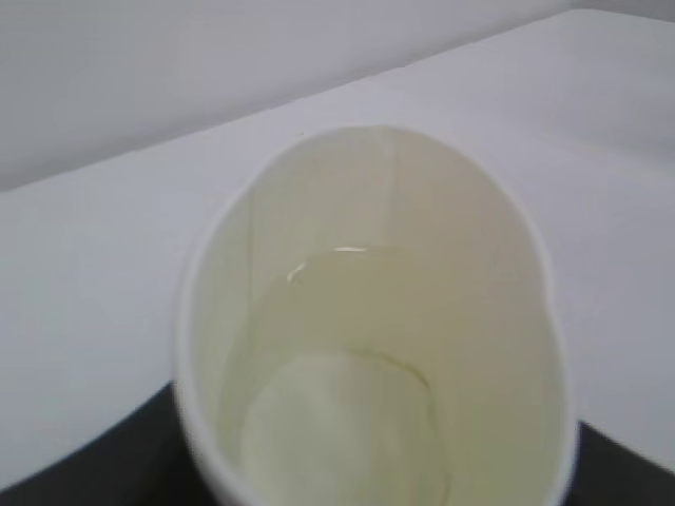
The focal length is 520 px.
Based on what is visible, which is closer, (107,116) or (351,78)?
(107,116)

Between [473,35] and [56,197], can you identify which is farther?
[473,35]

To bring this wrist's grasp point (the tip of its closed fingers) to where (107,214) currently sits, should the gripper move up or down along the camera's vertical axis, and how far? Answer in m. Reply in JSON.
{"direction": "up", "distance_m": 0.044}

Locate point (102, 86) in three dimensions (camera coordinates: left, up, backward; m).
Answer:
(0.149, 0.095, -0.332)

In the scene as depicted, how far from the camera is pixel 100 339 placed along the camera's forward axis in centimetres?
21.5

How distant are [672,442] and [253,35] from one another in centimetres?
35.1

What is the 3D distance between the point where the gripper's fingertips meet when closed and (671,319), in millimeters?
179

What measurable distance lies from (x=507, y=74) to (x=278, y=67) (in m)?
0.22

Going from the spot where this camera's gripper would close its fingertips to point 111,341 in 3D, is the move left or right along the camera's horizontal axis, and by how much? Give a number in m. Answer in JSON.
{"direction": "left", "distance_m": 0.095}

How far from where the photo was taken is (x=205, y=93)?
38.4 centimetres

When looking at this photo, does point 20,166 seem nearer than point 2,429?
No

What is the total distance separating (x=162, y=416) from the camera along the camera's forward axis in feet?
0.28

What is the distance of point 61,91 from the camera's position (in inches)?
12.47

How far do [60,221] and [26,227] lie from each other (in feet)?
0.05

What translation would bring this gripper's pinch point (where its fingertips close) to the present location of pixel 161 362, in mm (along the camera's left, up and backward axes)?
(71, -18, -85)

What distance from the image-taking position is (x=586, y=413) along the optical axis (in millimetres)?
188

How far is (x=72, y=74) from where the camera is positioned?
31.6 cm

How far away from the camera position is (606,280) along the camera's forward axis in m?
0.25

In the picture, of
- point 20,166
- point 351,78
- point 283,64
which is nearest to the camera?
point 20,166

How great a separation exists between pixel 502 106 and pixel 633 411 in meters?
0.29

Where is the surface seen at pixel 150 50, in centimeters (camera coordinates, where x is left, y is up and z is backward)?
(12.2, 12.1, -34.1)

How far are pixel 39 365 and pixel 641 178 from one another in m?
0.34

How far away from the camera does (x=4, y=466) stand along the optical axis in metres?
0.17

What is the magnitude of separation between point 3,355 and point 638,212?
32.3 cm

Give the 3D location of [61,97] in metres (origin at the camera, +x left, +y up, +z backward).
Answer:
(0.168, 0.084, -0.318)

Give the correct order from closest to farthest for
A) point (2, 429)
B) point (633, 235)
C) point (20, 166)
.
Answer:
point (2, 429), point (633, 235), point (20, 166)

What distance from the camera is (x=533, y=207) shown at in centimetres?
30.2
